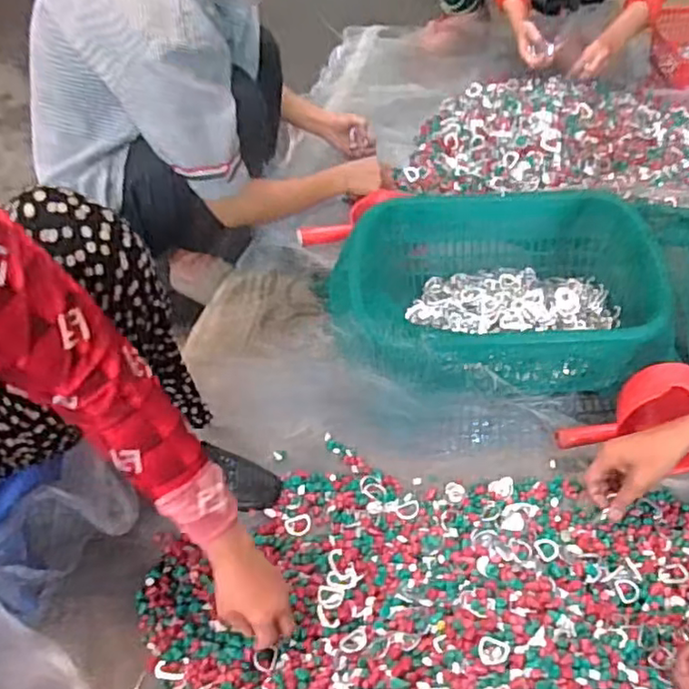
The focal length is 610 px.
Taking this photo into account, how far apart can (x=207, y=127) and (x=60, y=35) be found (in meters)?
0.28

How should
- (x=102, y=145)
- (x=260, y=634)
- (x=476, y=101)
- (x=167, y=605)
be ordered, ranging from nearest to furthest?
(x=260, y=634), (x=167, y=605), (x=102, y=145), (x=476, y=101)

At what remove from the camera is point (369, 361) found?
35.17 inches

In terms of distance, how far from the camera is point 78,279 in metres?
0.64

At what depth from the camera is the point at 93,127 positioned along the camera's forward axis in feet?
4.42

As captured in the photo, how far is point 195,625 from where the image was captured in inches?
30.55

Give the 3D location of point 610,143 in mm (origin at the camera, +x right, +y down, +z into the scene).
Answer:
(590, -420, 1379)

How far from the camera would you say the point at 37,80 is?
129.6cm

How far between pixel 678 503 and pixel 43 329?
0.77m

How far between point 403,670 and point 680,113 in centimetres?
147.5

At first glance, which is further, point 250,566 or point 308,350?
point 308,350

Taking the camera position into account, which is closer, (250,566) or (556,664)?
(556,664)

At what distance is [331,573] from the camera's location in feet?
2.54

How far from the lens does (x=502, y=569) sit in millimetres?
693

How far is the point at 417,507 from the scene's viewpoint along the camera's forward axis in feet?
2.76

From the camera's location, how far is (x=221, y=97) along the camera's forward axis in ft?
3.70

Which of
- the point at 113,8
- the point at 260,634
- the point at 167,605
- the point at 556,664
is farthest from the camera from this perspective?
the point at 113,8

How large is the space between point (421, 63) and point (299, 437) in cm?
130.5

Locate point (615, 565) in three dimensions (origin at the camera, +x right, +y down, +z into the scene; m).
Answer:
(0.351, 0.285, 0.704)

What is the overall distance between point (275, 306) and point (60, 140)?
49.2 centimetres

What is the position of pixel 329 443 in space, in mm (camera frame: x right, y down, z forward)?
(-17, 161, 953)

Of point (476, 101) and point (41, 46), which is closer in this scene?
point (41, 46)

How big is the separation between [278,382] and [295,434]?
0.08 metres
